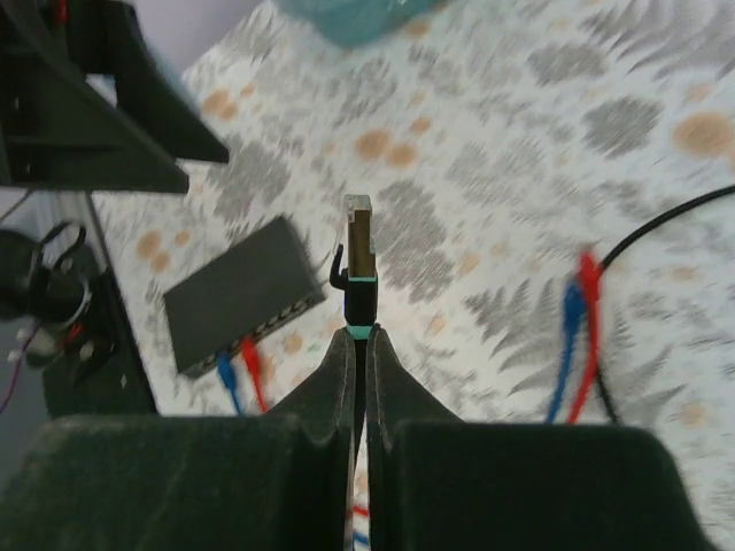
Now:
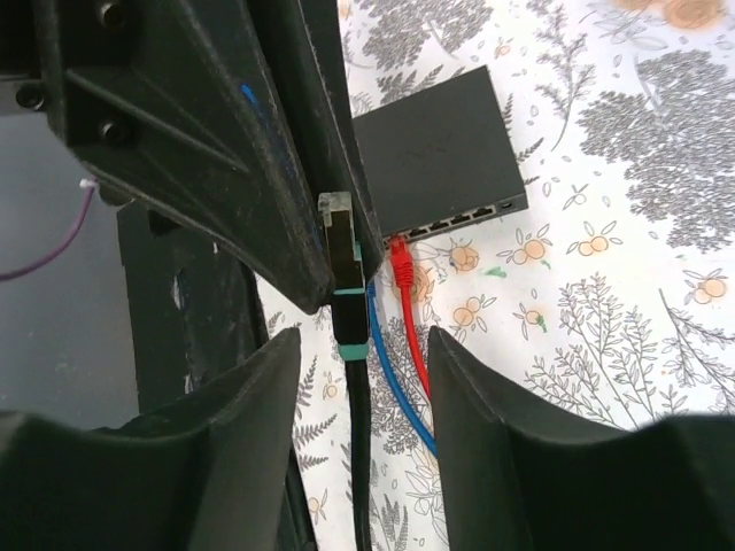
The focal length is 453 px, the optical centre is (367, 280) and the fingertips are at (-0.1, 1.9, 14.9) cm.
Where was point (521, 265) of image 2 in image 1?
[328, 338]
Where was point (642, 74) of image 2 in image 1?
[381, 198]
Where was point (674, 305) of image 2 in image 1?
[419, 341]
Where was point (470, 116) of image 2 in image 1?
[276, 249]
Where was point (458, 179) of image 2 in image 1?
[274, 292]
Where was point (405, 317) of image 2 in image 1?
[258, 396]
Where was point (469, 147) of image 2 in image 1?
[277, 270]
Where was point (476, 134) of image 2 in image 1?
[281, 261]
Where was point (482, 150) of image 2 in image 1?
[286, 270]
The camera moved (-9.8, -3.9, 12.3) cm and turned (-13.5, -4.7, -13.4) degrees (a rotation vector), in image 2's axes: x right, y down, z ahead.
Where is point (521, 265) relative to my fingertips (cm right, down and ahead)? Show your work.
Match in image 1: (328, 338)
Lens distortion: small
Without the rotation = (328, 338) rotated by (13.5, 4.7, 13.4) degrees = (365, 225)
Shift in x = 365 - 521 = -156 px
Pixels from centre = 365 - 367 = -2 px
Depth = (focal length * move right - pixels from centre * move ahead) / shift = (453 * (-9.8) - (-2) * 12.3) / (-156) = (-4439.4 - (-24.6)) / (-156) = -4414.8 / (-156) = 28.3 cm
Right of the camera = (x - centre x) * depth / focal length = (521 - 367) * 28.3 / 453 = 9.6 cm
Down from the camera = (y - centre y) * depth / focal length = (265 - 280) * 28.3 / 453 = -0.9 cm
Offset = (right, down, depth) - fingertips = (9.6, -0.9, 28.3) - (-0.1, 1.9, 14.9) = (9.7, -2.8, 13.4) cm
Would the fingertips close on that exact spot? no
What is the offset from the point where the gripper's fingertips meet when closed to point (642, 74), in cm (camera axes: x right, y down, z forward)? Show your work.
Match in image 1: (381, 198)
Lens distortion: small
Without the rotation = (381, 198) rotated by (13.5, 4.7, 13.4) degrees = (454, 91)
Shift in x = 454 - 642 = -188 px
Pixels from centre = 454 - 367 = 87 px
Depth = (focal length * move right - pixels from centre * move ahead) / shift = (453 * (-9.8) - 87 * 12.3) / (-188) = (-4439.4 - 1070.1) / (-188) = -5509.5 / (-188) = 29.3 cm
Right of the camera ≈ 18.0 cm
Down from the camera ≈ -13.6 cm
Offset = (right, down, depth) - fingertips = (18.0, -13.6, 29.3) - (-0.1, 1.9, 14.9) = (18.1, -15.5, 14.4) cm
Would the fingertips close on that exact spot? no
